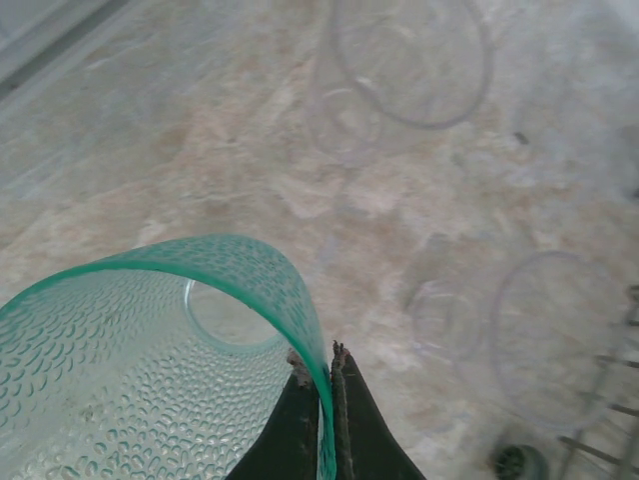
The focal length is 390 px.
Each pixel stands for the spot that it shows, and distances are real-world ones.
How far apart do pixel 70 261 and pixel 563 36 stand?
414 mm

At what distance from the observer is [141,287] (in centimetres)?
13.1

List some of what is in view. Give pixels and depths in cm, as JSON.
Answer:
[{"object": "teal dimpled cup", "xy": [140, 370], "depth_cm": 13.0}]

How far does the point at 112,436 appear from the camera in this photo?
115mm

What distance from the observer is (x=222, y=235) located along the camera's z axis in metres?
0.230

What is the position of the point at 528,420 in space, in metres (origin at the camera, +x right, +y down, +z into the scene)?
(0.151, 0.128, 0.278)

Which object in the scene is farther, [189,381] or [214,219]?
[214,219]

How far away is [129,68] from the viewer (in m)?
0.226

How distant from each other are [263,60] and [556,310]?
0.281m

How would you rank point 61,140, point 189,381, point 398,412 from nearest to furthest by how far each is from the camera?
point 189,381
point 61,140
point 398,412

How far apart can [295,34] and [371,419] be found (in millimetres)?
258

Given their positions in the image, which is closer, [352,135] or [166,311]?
[166,311]

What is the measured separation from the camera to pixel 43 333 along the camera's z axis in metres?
0.102

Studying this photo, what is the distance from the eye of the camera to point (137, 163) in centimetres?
22.0

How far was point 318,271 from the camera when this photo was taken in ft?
0.803

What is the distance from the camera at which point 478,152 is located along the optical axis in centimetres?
29.4

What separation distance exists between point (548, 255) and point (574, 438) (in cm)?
13.6

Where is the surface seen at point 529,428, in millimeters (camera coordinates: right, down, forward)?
(152, 133, 278)
